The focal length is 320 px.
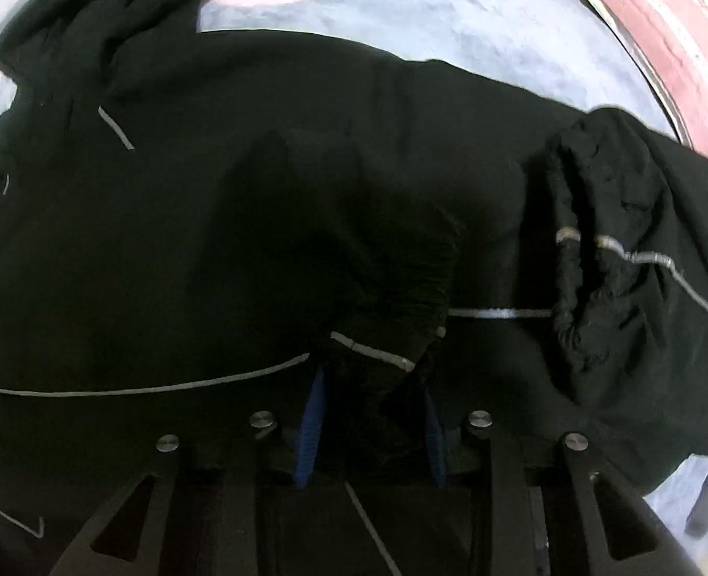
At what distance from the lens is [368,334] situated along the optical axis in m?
0.112

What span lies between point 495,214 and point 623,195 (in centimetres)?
6.1

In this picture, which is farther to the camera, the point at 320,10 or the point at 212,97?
the point at 320,10

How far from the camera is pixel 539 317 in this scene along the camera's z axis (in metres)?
0.123

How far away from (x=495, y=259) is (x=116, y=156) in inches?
7.84

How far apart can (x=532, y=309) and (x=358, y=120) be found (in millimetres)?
117

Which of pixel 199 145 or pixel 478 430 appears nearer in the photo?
pixel 478 430

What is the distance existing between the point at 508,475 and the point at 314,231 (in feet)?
0.331

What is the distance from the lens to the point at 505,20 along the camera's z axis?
171mm

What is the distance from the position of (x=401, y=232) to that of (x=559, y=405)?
0.334 ft

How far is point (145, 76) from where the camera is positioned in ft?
0.419

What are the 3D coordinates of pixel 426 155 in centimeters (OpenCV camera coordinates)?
(3.2, -6.0, 13.3)

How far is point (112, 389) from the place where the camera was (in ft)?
0.400

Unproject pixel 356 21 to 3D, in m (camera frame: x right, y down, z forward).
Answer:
(-0.002, -0.181, 0.163)

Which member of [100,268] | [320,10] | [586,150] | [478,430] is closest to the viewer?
[478,430]

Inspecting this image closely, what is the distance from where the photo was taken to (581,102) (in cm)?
16.3

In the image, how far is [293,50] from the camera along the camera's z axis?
138 millimetres

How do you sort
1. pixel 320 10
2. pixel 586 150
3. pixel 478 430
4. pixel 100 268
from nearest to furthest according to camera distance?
pixel 478 430 → pixel 586 150 → pixel 100 268 → pixel 320 10

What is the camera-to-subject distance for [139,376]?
0.123 m

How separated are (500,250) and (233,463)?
0.126m

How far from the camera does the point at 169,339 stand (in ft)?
0.401

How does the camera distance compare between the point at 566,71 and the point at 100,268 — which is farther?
the point at 566,71

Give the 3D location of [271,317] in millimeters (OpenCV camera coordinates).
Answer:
(-32, 12, 122)
